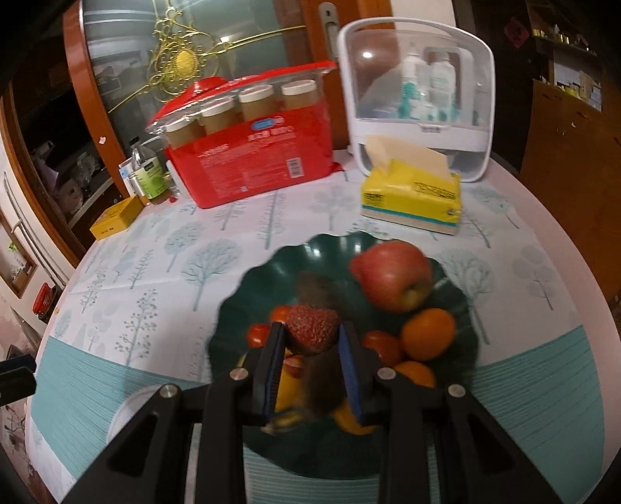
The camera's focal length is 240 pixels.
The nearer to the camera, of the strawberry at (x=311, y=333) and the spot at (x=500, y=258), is the strawberry at (x=311, y=333).
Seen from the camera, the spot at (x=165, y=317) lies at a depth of 266 mm.
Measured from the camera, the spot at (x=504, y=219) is 276 mm away.
